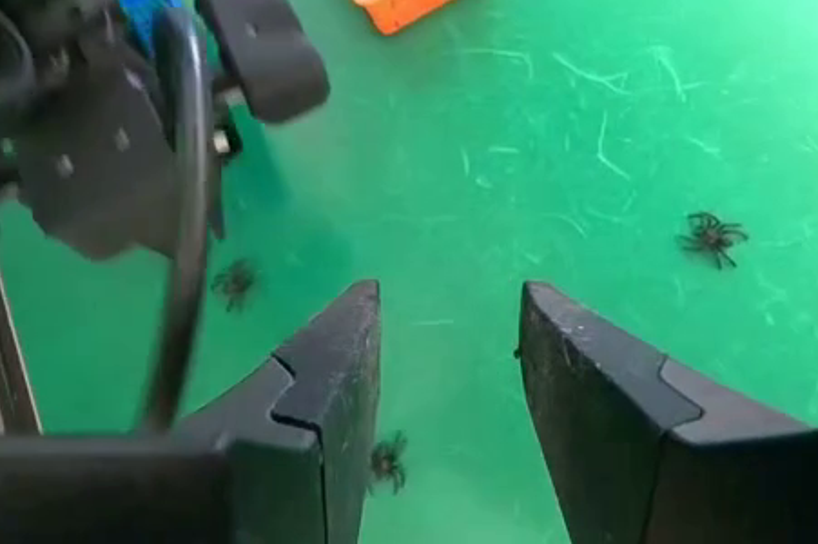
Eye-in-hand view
> Suppose I flip the picture like a mirror. Where does the small black spider decoration located at (234, 281) land relative to the small dark spider located at (713, 236): right or left?
right
> Suppose the small dark spider located at (713, 236) slid a tiny bit right within the picture. Would its on-screen distance from the small black spider decoration located at (234, 281) grow?
yes
